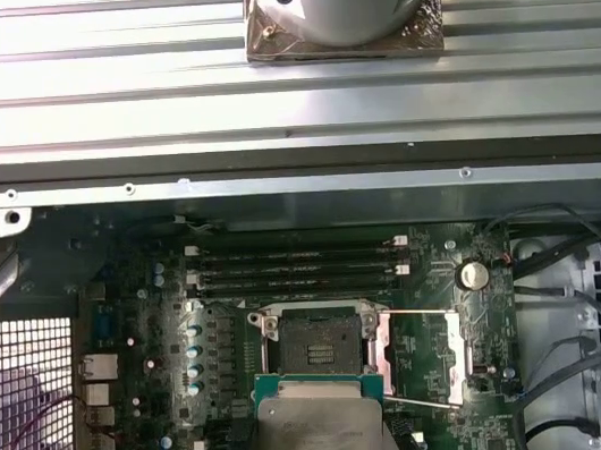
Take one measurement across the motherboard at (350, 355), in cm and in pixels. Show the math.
Actual size ≈ 30.3 cm
Endpoints: (80, 362), (517, 352)
Apparent size = √((517 − 80)² + (362 − 352)²) = 437 px
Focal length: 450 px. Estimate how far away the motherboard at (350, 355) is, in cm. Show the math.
Distance from the camera = focal length × actual size ÷ apparent size = 450 × 30.3 ÷ 437 = 31.2 cm
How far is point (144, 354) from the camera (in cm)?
32.6
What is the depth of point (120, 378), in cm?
31.0
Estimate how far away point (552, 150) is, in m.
0.18
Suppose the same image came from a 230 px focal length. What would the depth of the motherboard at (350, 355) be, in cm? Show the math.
Distance from the camera = focal length × actual size ÷ apparent size = 230 × 30.3 ÷ 437 = 15.9 cm
